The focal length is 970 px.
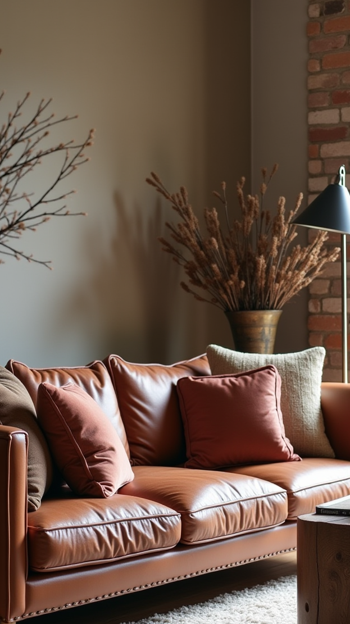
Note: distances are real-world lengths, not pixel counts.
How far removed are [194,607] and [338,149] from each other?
2.91 m

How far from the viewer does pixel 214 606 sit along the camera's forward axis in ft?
11.6

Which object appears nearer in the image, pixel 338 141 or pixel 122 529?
pixel 122 529

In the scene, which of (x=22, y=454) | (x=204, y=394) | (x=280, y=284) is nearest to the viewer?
(x=22, y=454)

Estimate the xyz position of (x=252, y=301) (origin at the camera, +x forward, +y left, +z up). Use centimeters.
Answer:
(503, -40, 5)

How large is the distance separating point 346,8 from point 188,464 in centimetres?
283

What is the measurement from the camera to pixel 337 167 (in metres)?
5.48

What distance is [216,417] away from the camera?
4096mm

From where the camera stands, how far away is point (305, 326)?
18.4 feet

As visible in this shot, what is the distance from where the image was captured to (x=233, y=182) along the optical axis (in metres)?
5.75

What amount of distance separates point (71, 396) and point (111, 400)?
22.6 inches

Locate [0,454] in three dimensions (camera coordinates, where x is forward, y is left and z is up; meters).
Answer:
(2.89, 0.52, -0.42)

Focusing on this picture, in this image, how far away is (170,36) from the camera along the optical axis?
5249 mm

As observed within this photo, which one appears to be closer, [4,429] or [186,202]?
[4,429]

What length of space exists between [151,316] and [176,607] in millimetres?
1858

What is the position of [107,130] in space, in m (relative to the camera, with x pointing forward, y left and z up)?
(4.80, 0.33, 0.89)

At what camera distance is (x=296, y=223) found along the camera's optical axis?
4.61m

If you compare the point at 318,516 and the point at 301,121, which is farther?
the point at 301,121

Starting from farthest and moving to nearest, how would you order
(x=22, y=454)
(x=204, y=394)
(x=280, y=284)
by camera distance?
(x=280, y=284) > (x=204, y=394) > (x=22, y=454)

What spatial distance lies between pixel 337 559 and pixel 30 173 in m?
2.28

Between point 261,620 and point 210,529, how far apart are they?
354 mm

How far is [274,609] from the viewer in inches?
138

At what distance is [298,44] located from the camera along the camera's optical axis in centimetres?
567
